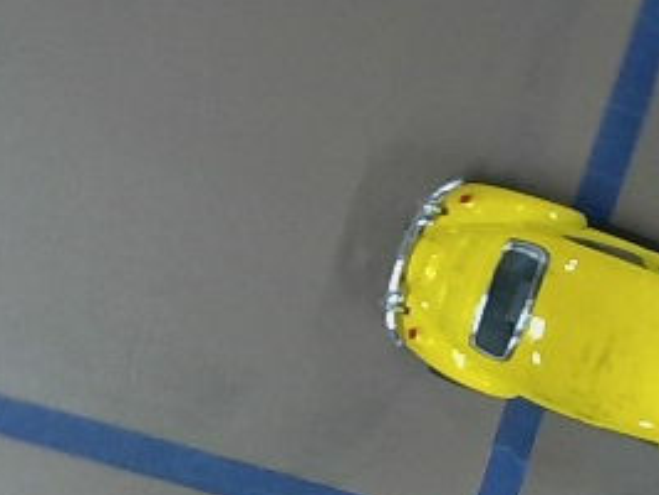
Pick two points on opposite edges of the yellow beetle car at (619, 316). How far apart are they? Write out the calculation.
Actual size ≈ 4.0 cm
Opposite edges: (582, 419), (645, 249)
Size in pixels = √((645 − 582)² + (419 − 249)²) = 181 px
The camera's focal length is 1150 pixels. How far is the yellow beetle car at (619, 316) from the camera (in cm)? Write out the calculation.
Distance = focal length × actual size / size in pixels = 1150 × 4.0 / 181 = 25.4 cm
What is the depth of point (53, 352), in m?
0.270
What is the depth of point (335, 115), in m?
0.268
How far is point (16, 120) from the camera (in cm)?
26.0
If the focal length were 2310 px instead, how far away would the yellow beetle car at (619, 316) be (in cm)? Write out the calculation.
Distance = focal length × actual size / size in pixels = 2310 × 4.0 / 181 = 51.0 cm
